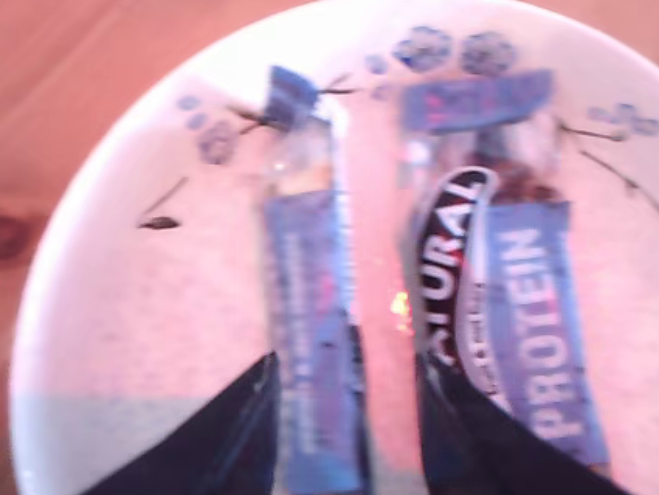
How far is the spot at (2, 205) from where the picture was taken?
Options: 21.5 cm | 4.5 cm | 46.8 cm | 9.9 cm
21.5 cm

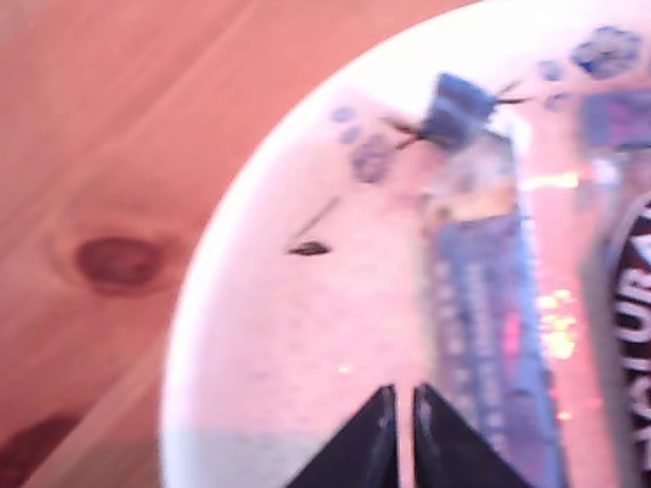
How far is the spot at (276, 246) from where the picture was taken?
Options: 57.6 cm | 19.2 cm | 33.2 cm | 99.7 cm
19.2 cm

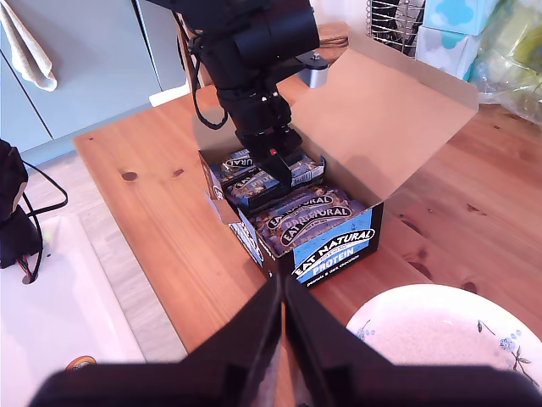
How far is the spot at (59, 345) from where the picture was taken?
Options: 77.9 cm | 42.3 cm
42.3 cm

